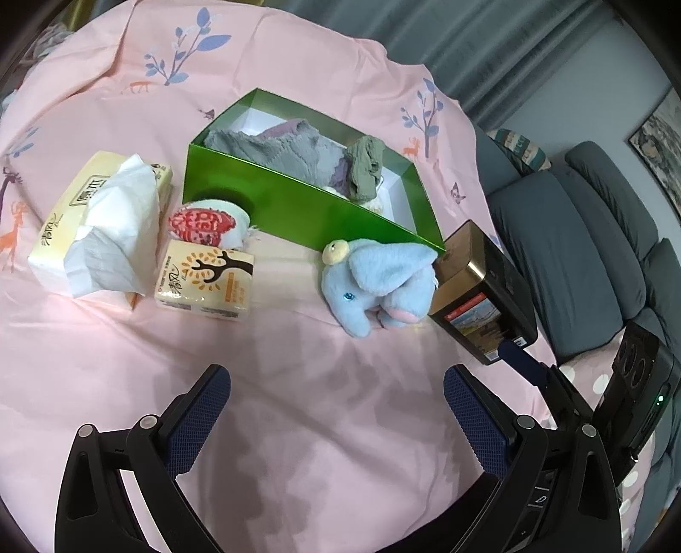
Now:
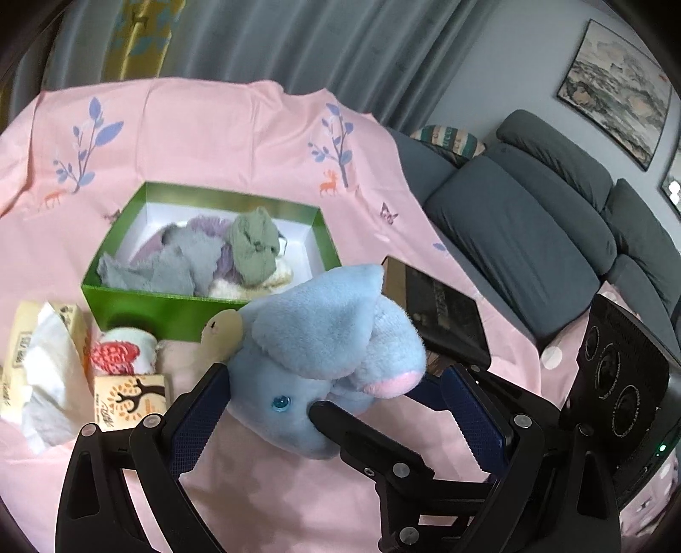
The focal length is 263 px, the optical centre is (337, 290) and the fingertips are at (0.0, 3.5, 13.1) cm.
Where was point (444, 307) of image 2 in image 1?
[510, 277]
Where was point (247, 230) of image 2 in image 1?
[370, 151]
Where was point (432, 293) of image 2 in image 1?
[502, 263]
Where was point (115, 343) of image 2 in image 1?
[208, 210]
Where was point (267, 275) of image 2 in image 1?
[370, 199]
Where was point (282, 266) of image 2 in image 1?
[377, 199]
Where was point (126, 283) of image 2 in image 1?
[246, 154]
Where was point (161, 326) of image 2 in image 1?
[256, 211]
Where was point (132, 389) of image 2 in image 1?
[215, 260]
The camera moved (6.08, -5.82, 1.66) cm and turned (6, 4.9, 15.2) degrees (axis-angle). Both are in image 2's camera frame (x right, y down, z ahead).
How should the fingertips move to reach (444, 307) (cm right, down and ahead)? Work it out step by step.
Same point in image 1: (510, 277)
Lens distortion: too large to triangulate
Depth ≈ 27.9 cm
Right of the camera ≈ 12.1 cm
Down from the camera ≈ 1.9 cm
From the fingertips = (right, down, depth) − fingertips = (12.1, 1.9, 27.9) − (0.0, 3.5, 13.1) = (12.1, -1.6, 14.8) cm
Between the fingers? no
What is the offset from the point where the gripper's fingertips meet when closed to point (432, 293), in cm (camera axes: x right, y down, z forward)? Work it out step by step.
Same point in image 1: (502, 263)
Lens distortion: too large to triangulate
Depth ≈ 29.0 cm
Right of the camera ≈ 10.9 cm
Down from the camera ≈ 0.3 cm
From the fingertips = (right, down, depth) − fingertips = (10.9, 0.3, 29.0) − (0.0, 3.5, 13.1) = (10.9, -3.2, 15.9) cm
Between the fingers? no
